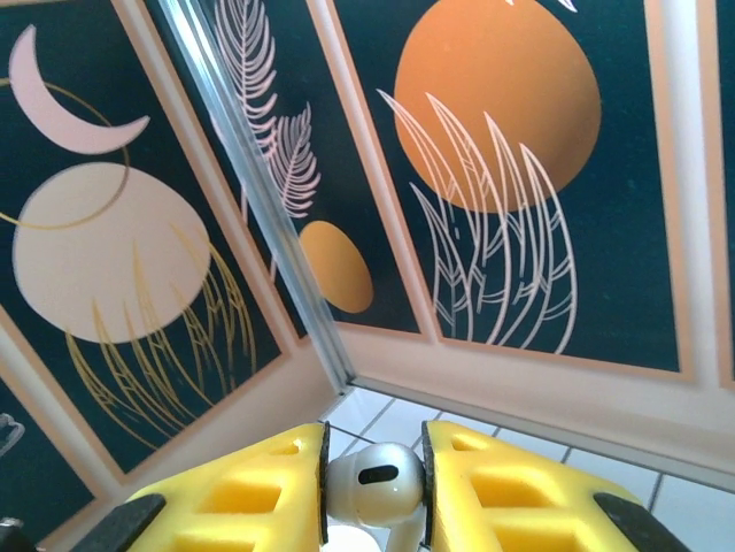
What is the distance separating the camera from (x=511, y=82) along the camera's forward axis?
43.8 cm

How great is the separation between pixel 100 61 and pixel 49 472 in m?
0.56

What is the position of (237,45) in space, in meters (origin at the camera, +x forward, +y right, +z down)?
(0.665, -0.192, -0.347)

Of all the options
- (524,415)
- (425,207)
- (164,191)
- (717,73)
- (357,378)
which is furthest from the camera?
(357,378)

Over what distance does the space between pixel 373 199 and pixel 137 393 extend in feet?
1.47

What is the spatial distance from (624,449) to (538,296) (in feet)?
0.70

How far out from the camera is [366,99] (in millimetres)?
563

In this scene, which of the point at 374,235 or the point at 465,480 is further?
the point at 374,235

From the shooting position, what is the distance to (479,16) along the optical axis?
16.82 inches

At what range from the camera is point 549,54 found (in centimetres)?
40.5

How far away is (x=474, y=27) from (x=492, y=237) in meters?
0.23

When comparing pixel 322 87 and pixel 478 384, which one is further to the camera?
pixel 478 384

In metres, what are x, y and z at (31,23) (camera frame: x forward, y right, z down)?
(0.561, -0.418, -0.320)

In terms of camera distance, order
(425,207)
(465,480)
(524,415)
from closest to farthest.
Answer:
(465,480) → (425,207) → (524,415)

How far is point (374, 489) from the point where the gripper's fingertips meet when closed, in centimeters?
1.1

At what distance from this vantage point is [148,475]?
0.68m

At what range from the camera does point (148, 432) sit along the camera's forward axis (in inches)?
26.64

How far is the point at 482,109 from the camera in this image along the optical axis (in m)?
0.47

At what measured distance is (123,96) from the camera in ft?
2.09

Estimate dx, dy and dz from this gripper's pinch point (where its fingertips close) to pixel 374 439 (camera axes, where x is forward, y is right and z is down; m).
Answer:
(0.615, 0.010, 0.214)

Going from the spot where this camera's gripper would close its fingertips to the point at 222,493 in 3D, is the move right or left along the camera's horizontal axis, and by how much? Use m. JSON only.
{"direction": "left", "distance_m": 0.024}

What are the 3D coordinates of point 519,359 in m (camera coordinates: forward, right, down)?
(0.612, 0.206, 0.106)

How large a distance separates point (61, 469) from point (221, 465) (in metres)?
0.69

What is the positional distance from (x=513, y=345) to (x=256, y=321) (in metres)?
0.44

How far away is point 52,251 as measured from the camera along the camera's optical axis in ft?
1.93

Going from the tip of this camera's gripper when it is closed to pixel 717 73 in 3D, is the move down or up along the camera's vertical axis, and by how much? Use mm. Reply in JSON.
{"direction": "up", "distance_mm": 190}

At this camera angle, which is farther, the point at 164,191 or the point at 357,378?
the point at 357,378
